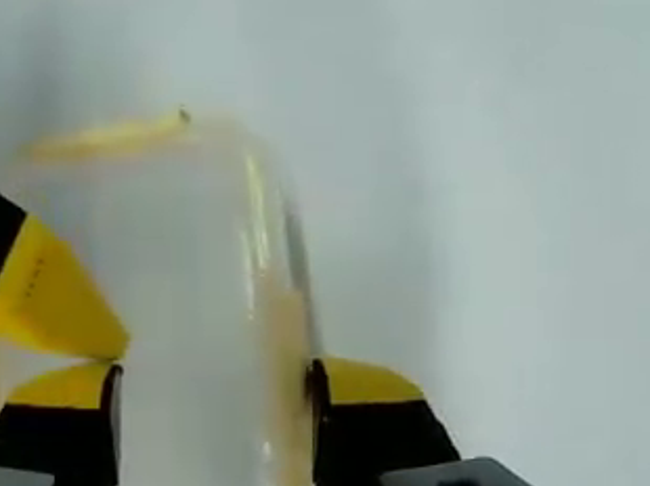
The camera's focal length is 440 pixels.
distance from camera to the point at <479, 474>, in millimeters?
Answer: That's 63 millimeters.
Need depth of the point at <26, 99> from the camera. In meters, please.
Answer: Maybe 0.210 meters.
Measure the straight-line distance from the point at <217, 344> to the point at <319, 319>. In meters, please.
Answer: It comes to 0.047 meters.
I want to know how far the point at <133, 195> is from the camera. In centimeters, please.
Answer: It's roughly 20.3 centimeters from the lens.
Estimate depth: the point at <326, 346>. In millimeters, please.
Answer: Roughly 195 millimeters from the viewpoint.
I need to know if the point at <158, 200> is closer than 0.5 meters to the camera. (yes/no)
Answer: Yes.
